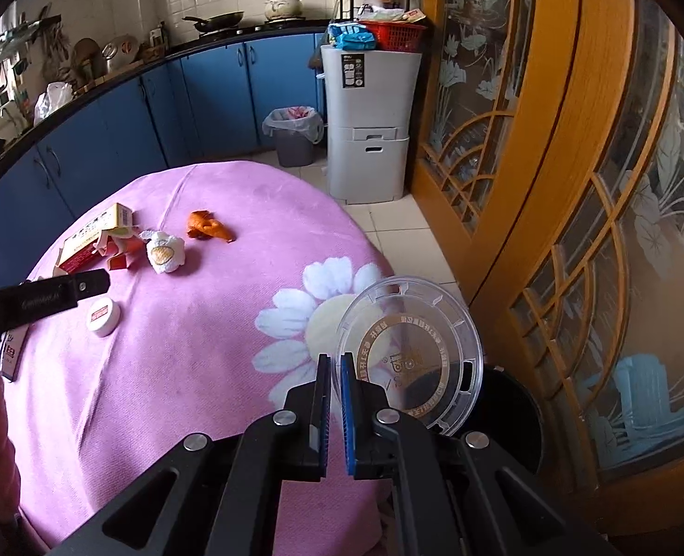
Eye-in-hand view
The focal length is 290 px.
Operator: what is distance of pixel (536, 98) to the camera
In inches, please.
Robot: 17 inches
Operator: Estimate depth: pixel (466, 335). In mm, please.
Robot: 144 millimetres
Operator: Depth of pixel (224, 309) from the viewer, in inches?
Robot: 8 inches
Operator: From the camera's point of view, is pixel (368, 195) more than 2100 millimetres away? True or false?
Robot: false
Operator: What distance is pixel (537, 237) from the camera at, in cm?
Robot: 54 centimetres
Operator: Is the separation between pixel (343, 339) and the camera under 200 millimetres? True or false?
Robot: true
